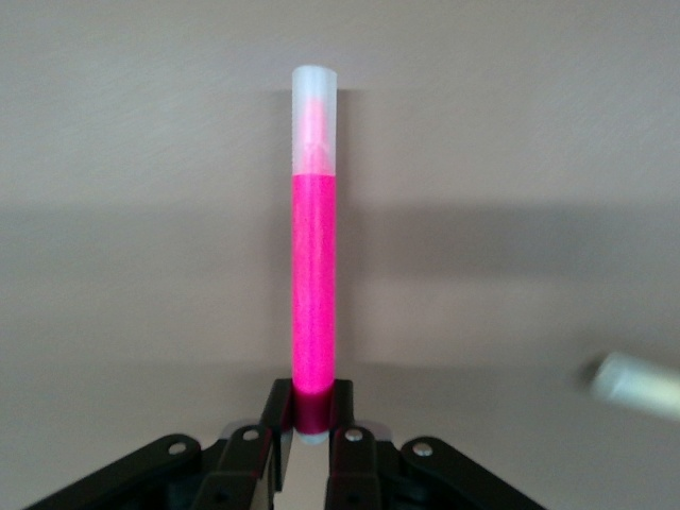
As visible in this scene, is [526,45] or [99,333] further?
[99,333]

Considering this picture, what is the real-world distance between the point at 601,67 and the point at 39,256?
0.24 metres

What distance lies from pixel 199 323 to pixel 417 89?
0.13m

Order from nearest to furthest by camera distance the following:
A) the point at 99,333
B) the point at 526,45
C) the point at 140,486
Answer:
the point at 140,486, the point at 526,45, the point at 99,333

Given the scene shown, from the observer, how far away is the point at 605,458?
18.5 cm

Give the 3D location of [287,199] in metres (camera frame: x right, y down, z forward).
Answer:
(-0.022, -0.023, 0.167)

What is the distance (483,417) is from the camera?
18.3 cm

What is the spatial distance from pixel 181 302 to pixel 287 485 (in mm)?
100

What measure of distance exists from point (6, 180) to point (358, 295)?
0.15 m

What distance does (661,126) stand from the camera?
6.16 inches

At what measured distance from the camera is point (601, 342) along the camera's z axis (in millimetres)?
174

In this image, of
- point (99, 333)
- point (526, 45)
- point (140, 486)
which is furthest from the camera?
point (99, 333)

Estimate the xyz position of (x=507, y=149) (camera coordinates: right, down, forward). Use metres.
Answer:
(0.064, -0.042, 0.160)

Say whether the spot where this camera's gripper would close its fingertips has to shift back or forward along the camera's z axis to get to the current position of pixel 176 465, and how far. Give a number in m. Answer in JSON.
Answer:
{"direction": "back", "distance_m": 0.061}

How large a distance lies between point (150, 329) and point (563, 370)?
18.1 centimetres

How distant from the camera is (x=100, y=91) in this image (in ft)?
0.53

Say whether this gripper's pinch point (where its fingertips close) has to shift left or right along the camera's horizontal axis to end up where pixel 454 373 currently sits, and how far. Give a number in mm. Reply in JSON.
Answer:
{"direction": "right", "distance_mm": 59}

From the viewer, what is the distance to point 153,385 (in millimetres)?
185

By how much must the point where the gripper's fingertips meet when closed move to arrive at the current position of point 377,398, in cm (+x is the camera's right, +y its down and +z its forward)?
(2.6, 0.4, 1.9)

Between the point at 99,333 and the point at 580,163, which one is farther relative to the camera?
the point at 99,333

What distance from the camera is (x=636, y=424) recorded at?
181 mm

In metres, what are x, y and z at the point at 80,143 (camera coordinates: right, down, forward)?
(-0.106, -0.046, 0.165)

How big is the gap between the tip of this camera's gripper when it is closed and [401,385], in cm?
4.0

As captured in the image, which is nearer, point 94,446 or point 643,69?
point 643,69

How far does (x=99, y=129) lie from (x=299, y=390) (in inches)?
5.11

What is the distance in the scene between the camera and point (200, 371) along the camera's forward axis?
18.3 cm

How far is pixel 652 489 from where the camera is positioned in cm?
18.7
